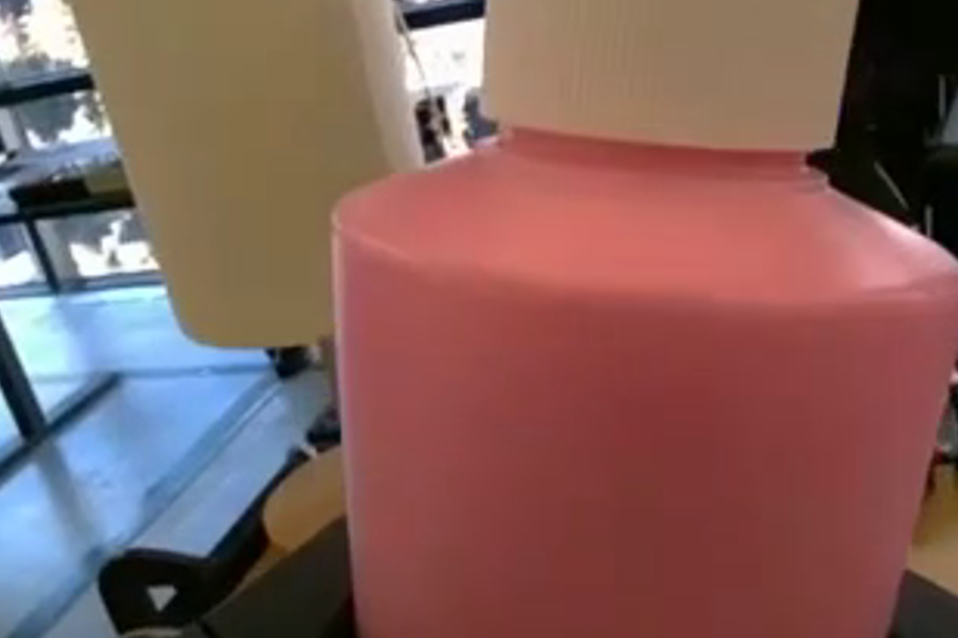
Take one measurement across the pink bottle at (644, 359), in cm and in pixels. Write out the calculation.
True span ≈ 4.0 cm
Edges: (342, 359), (953, 359)
Span in pixels = 953 - 342 = 611 px
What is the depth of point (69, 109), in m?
3.774
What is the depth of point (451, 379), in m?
0.061
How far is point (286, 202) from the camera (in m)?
0.499
